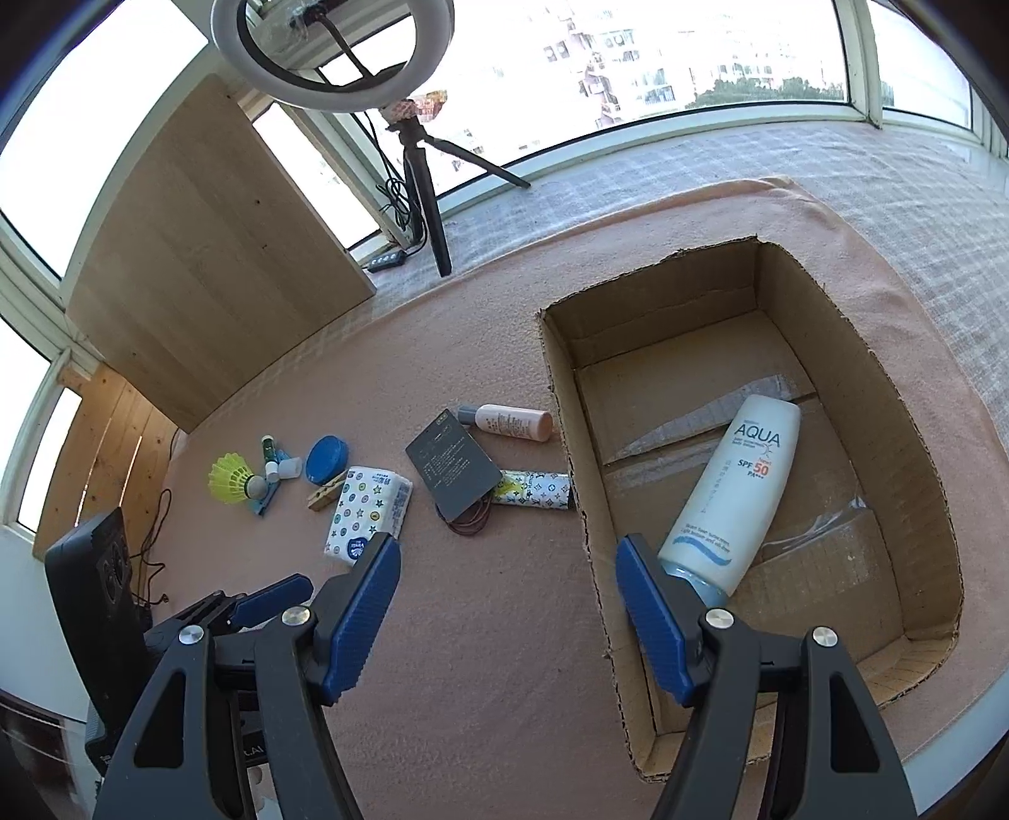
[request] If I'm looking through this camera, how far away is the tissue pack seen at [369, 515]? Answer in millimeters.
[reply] ~263 mm.
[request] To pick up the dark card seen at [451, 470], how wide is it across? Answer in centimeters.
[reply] ~5.0 cm.
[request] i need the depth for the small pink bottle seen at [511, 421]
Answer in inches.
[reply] ~10.2 in.
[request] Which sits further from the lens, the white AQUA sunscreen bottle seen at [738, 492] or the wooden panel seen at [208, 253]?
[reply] The wooden panel.
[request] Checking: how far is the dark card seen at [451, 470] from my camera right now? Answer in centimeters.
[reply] ~27.5 cm.
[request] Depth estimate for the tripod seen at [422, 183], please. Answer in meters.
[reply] ~0.359 m.
